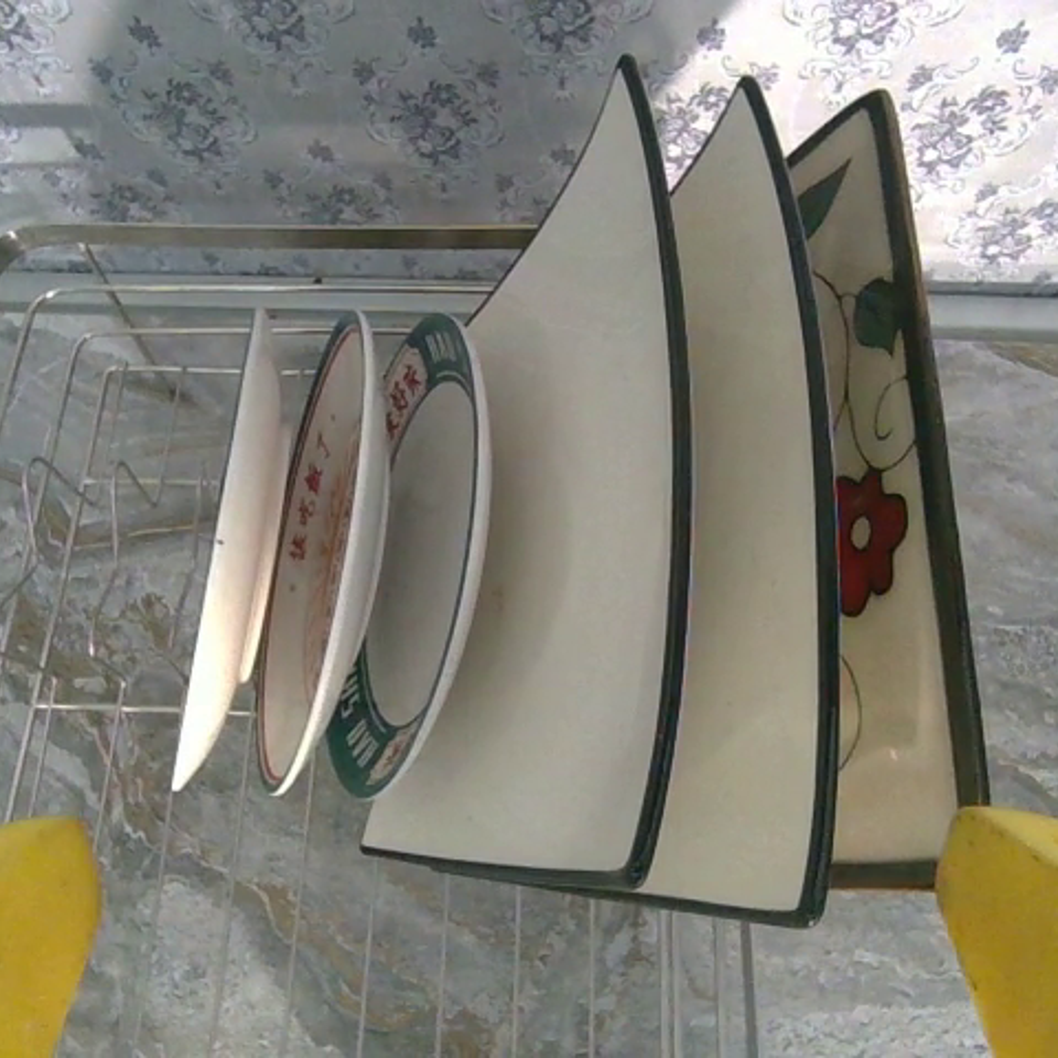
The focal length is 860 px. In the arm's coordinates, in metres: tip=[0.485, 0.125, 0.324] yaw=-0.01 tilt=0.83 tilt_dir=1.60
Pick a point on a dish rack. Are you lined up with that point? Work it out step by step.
Dish rack: pixel (243, 232)
Spot straight below the gripper: (543, 870)
Gap right in the image ≈ -0.117 m
Gap up in the image ≈ 0.247 m
Image right, in the arm's axes = (cos(yaw), sin(yaw)) = (cos(-0.01), sin(-0.01)) = (1.000, -0.010)
Image up, in the arm's axes = (-sin(yaw), cos(yaw)) = (0.010, 1.000)
Move = gap right × image right + gap up × image up = -0.117 × (1.000, -0.010) + 0.247 × (0.010, 1.000) = (-0.115, 0.248) m
Target = tip + move = (0.485, 0.125) + (-0.115, 0.248) = (0.370, 0.373) m
Distance to move = √((-0.115)² + 0.248²) = 0.273 m
Lined up (within 0.02 m)? 0.273 ≥ 0.02, so no
